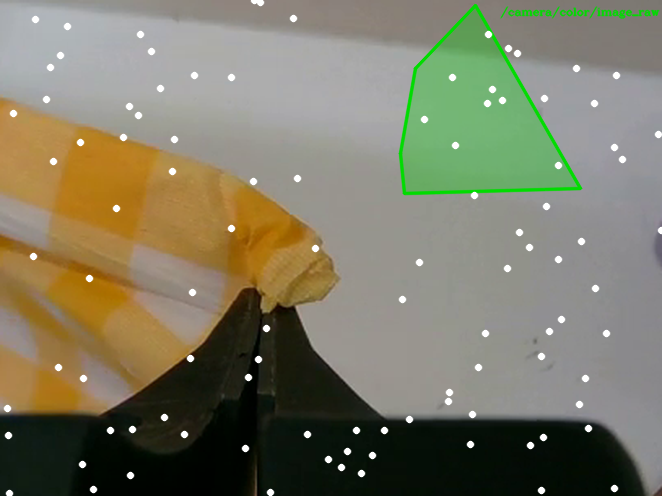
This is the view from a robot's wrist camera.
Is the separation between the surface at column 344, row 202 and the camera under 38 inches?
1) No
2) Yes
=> 2
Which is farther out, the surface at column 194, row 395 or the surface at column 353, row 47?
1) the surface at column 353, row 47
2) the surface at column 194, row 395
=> 1
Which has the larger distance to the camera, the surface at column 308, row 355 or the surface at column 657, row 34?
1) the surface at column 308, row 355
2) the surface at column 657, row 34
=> 2
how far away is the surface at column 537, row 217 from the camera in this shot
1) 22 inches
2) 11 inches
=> 1
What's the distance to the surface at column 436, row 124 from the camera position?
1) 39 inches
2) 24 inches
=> 2
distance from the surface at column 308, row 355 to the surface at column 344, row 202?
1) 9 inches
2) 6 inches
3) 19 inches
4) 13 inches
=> 3
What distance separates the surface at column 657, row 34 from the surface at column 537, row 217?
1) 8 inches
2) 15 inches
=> 1
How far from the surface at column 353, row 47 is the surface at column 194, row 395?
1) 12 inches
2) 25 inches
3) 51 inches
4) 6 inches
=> 2
